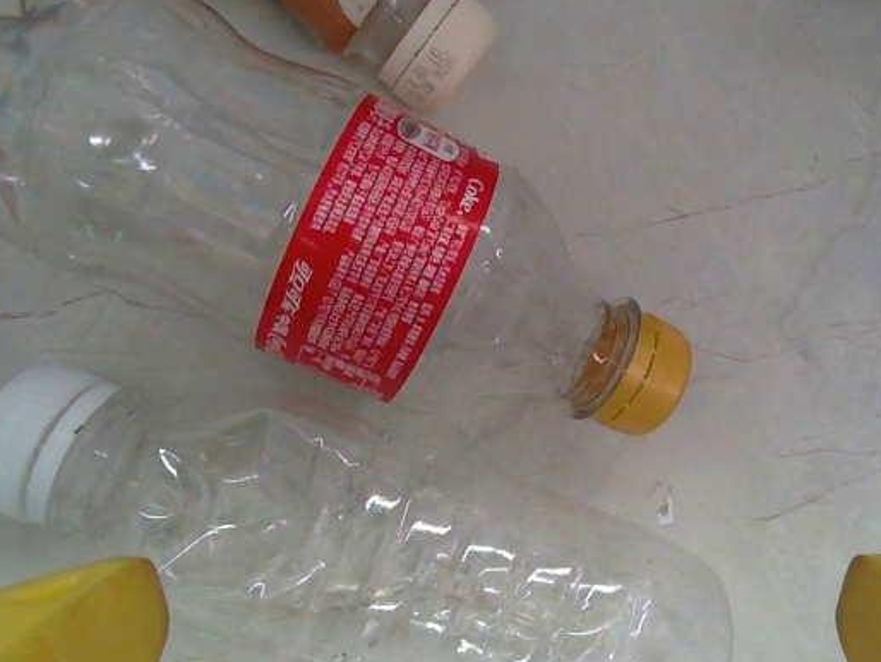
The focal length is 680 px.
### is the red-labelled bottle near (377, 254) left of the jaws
yes

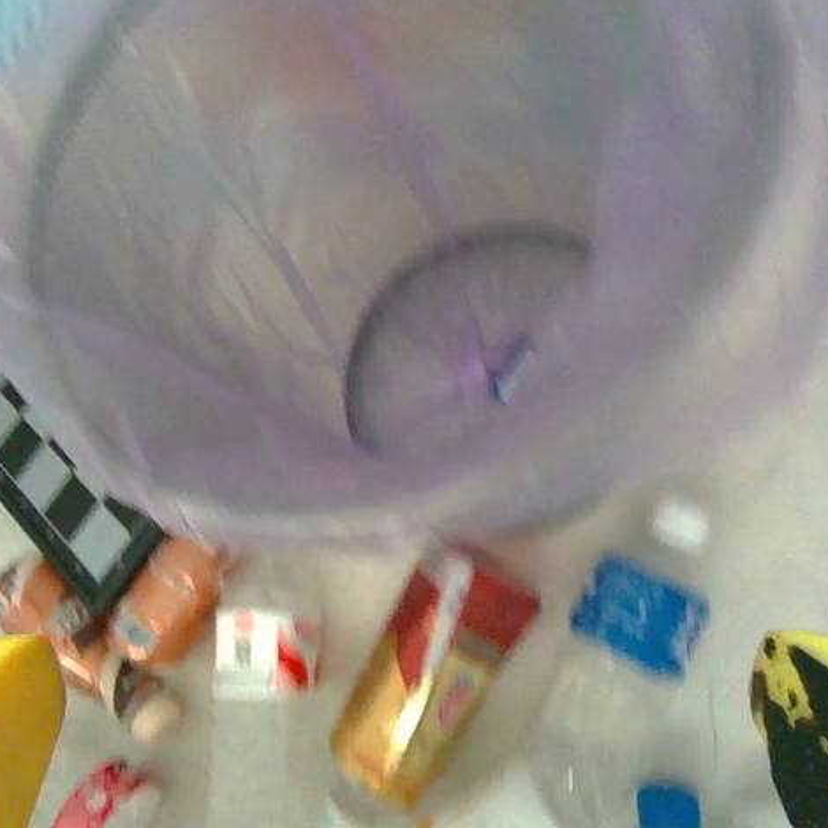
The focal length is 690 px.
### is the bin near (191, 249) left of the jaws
yes

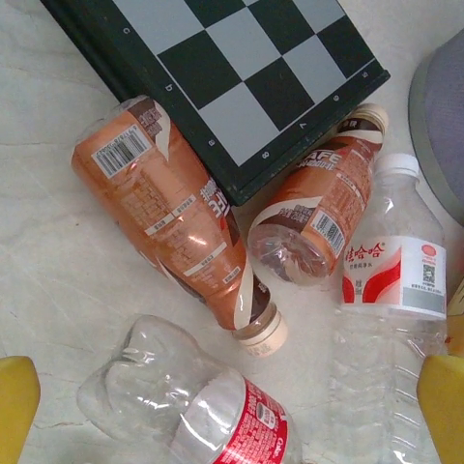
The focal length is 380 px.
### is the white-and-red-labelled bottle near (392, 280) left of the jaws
no

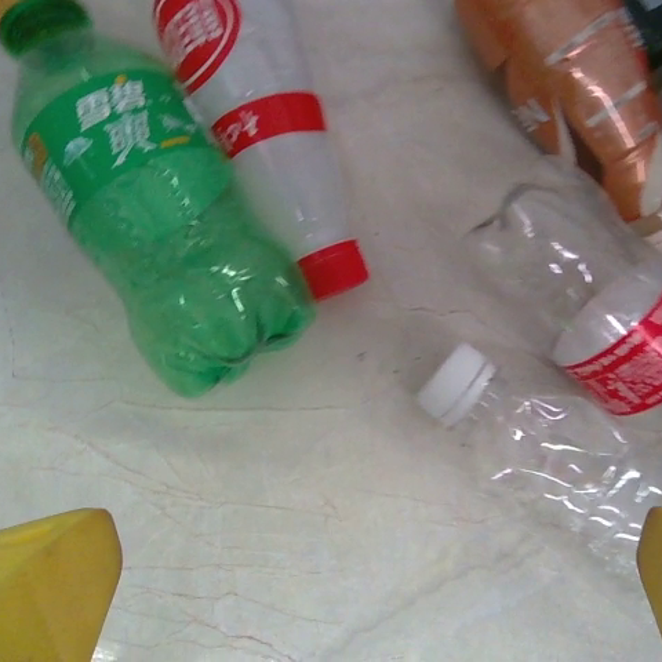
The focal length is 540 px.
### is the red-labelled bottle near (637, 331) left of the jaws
no

